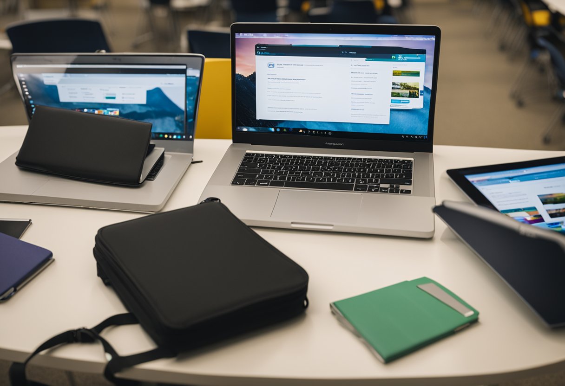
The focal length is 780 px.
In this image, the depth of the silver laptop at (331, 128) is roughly 128.7 cm.
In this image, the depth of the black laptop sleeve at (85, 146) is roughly 124.2 cm.
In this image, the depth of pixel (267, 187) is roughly 120.9 cm.
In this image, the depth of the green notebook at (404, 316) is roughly 96.7 cm.
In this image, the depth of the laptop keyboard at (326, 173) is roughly 123.4 cm.
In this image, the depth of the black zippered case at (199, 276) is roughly 97.8 cm.
